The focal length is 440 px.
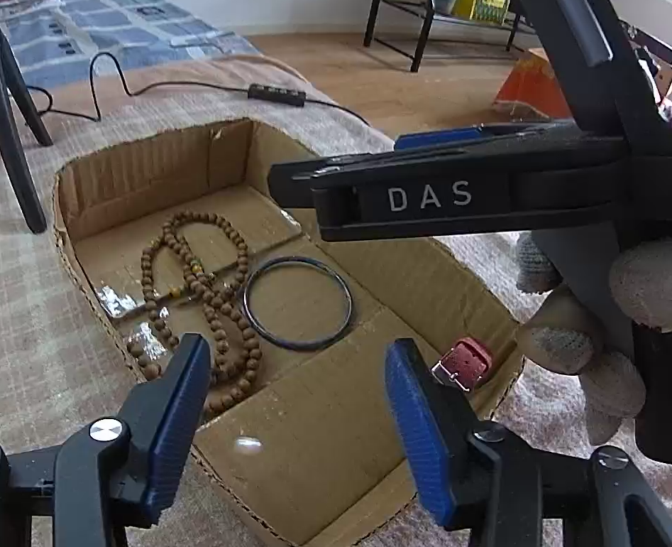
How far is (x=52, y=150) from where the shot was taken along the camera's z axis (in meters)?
0.343

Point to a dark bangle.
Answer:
(299, 312)

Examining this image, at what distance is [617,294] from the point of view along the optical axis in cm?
9.7

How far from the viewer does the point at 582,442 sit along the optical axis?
9.51 inches

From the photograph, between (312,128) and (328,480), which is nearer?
(328,480)

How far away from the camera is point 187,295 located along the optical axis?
0.255m

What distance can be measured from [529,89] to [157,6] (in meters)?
1.287

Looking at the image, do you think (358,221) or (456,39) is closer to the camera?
(358,221)

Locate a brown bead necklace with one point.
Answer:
(215,298)

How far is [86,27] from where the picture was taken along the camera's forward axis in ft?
2.146

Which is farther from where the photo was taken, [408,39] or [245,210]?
[408,39]

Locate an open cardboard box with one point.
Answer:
(165, 163)

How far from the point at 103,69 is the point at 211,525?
595 millimetres

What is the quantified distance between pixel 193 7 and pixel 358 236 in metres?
1.755

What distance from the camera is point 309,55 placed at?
5.213 ft

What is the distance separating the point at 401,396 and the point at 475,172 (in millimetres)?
56

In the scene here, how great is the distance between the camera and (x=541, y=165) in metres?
0.090

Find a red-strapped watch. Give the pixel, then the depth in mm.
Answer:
(463, 362), 195 mm

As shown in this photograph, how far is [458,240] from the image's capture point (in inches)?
14.22

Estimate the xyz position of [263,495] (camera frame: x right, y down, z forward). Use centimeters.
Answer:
(-3.2, 10.6, 18.6)

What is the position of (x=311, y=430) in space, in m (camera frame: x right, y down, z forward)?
(-0.011, 0.081, 0.216)
